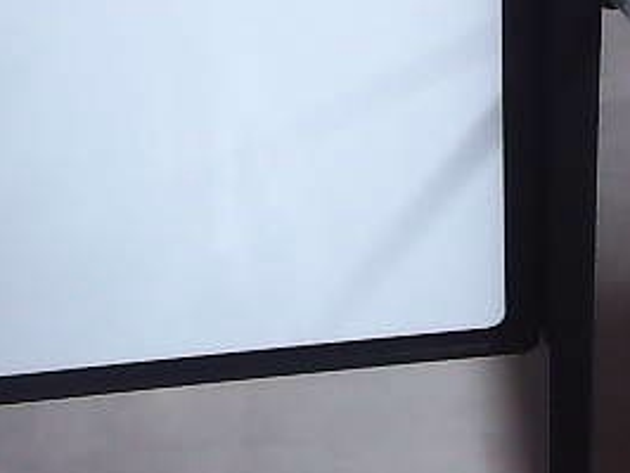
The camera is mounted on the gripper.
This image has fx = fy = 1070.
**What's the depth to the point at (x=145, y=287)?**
50.5 cm

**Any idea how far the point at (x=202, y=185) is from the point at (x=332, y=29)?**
9.3 cm

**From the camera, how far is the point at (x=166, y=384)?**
53.5 cm

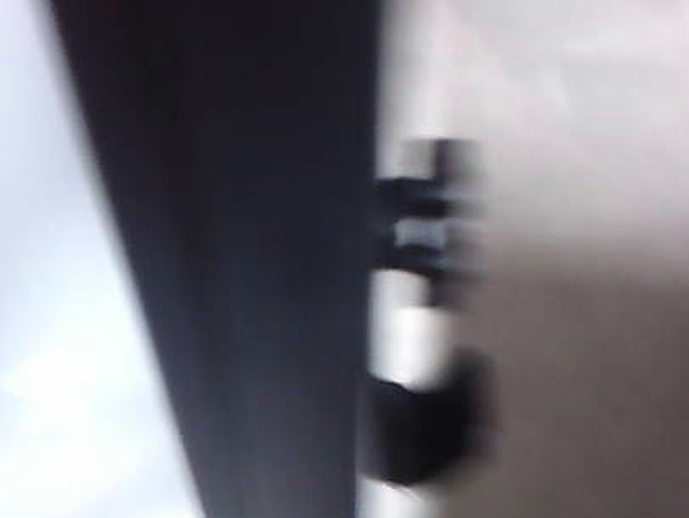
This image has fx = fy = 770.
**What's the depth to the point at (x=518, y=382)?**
120.5 cm

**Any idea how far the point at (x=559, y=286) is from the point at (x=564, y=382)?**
20.5 cm

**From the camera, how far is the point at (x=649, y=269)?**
136.3 cm

